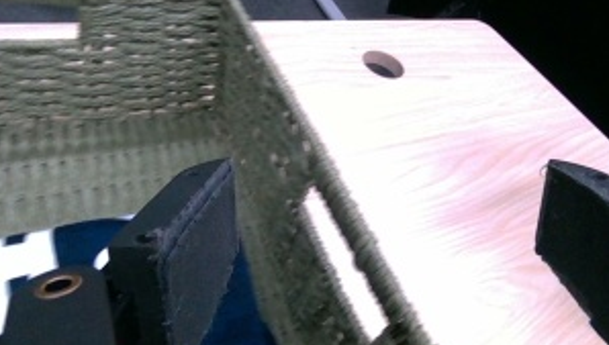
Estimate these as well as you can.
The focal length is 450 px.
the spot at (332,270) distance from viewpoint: 226 millimeters
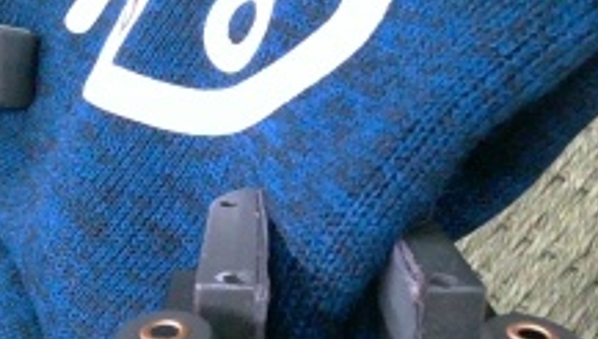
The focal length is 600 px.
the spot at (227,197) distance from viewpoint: 97 millimeters
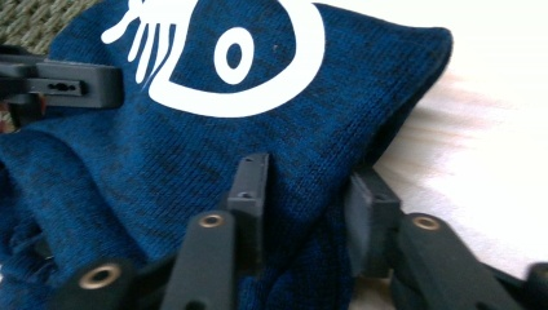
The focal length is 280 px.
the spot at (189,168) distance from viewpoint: 109 millimeters
